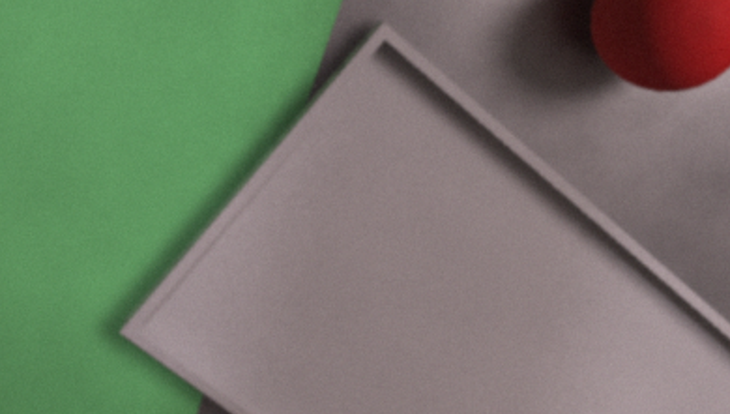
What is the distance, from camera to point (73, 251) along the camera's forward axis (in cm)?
24.1

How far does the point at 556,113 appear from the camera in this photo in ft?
0.81

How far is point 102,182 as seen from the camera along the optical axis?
23.5 centimetres

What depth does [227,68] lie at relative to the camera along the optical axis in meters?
0.23

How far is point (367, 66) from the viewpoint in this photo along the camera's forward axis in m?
0.23

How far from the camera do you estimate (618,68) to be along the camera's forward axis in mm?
219

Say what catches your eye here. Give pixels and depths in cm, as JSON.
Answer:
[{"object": "ball", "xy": [672, 17], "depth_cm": 20.1}, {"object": "tray", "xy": [457, 330], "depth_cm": 26.4}]

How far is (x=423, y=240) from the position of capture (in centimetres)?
25.2
